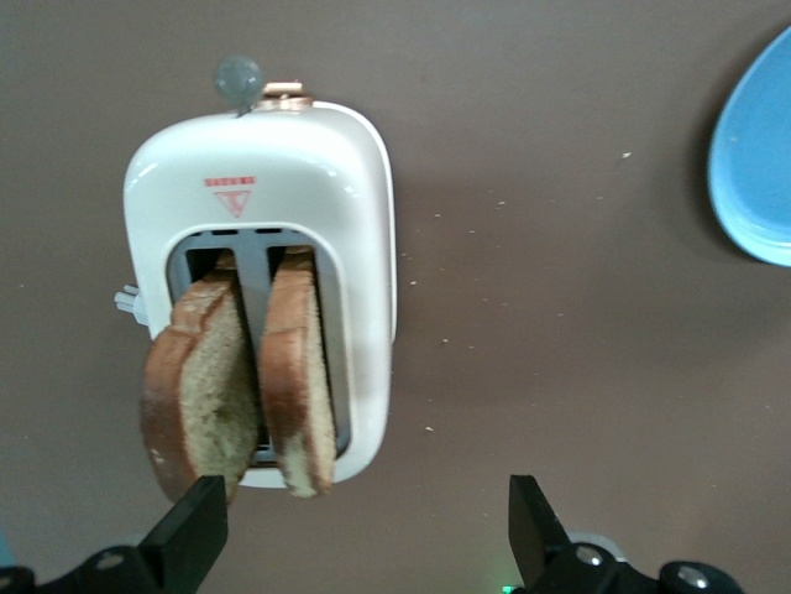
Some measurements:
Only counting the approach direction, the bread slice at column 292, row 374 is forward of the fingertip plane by 35 mm.
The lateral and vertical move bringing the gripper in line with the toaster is 54 mm left and 114 mm up.
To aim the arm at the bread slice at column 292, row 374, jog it 34 mm left and 30 mm up.
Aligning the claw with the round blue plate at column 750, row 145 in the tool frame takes 281 mm right and 165 mm up.
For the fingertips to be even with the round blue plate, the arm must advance 218 mm.
